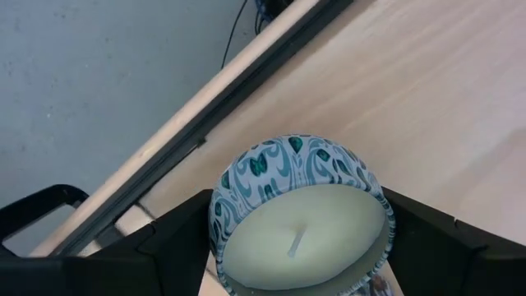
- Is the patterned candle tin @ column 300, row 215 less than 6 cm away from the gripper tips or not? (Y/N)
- Y
